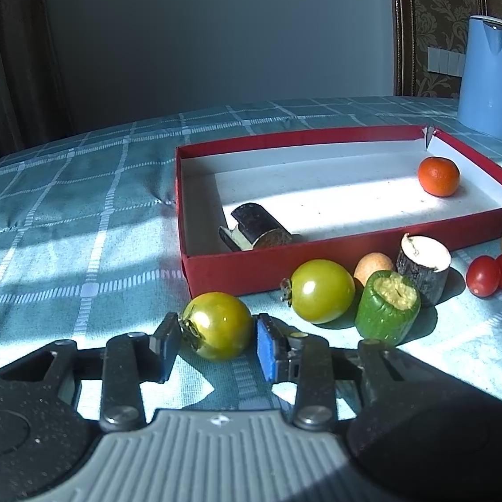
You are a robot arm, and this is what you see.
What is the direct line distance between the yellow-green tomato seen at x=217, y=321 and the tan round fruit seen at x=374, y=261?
I get 9.7 centimetres.
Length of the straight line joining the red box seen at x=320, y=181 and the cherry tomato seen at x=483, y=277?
My estimate is 17.9 centimetres.
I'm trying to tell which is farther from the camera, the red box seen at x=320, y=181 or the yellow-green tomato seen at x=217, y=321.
That's the red box.
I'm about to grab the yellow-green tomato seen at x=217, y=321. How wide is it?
Probably around 3.0 centimetres.
